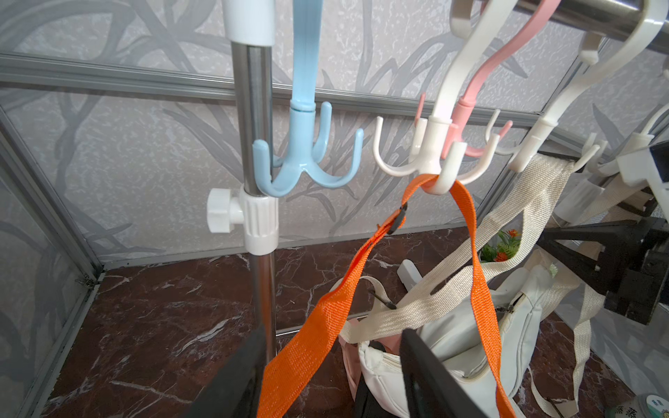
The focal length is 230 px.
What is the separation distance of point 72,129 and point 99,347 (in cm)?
36.0

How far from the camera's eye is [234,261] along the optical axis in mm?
603

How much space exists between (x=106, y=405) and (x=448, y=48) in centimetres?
88.0

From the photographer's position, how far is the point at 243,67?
0.356ft

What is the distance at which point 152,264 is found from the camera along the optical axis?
1.824 ft

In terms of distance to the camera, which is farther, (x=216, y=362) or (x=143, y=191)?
(x=143, y=191)

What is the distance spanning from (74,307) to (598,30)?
86.6 centimetres

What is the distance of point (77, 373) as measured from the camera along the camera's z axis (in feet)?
1.276

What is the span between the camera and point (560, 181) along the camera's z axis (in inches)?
8.39

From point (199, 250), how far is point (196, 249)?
0.010m

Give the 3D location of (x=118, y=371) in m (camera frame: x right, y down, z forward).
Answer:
(-0.366, 0.262, 0.399)

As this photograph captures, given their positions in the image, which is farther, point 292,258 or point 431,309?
point 292,258

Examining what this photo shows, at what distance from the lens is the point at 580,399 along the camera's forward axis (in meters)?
0.495

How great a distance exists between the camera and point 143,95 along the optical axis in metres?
0.396

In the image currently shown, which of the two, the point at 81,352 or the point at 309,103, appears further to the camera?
the point at 81,352

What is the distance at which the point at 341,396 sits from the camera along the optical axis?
42.8 cm

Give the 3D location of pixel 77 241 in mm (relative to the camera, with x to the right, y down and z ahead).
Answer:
(-536, 67, 489)

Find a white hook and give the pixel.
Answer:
(433, 160)
